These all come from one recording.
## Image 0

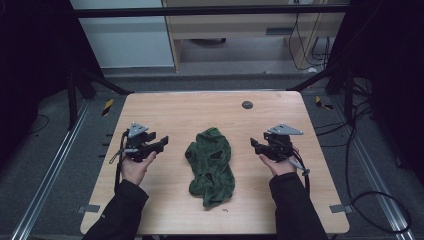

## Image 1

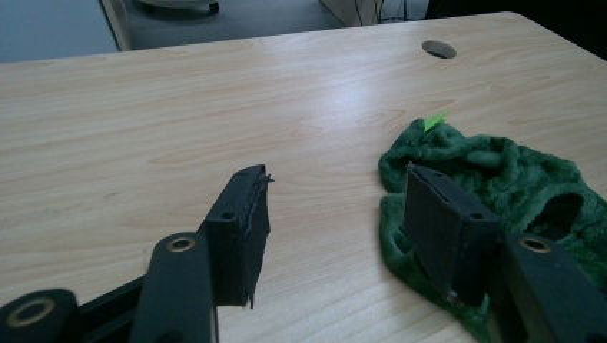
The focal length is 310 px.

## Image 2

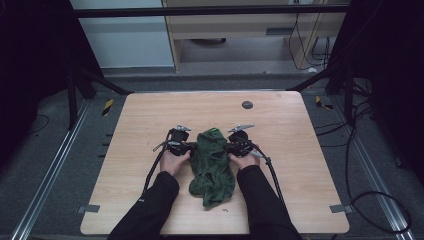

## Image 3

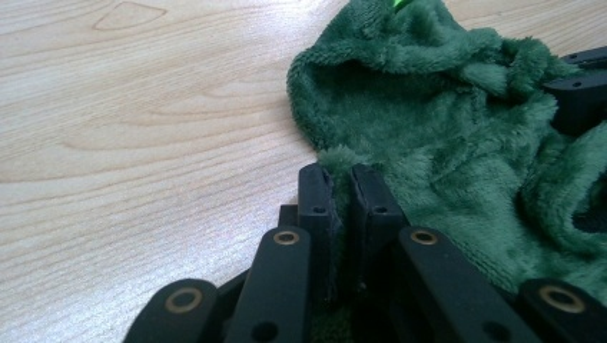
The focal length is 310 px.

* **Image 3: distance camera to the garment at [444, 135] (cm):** 11
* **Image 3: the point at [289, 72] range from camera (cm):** 10
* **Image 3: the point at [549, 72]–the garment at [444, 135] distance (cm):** 5
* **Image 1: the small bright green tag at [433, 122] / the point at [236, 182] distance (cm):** 23
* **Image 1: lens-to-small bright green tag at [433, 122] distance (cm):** 27
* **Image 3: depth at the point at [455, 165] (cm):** 10
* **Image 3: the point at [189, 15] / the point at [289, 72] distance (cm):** 8
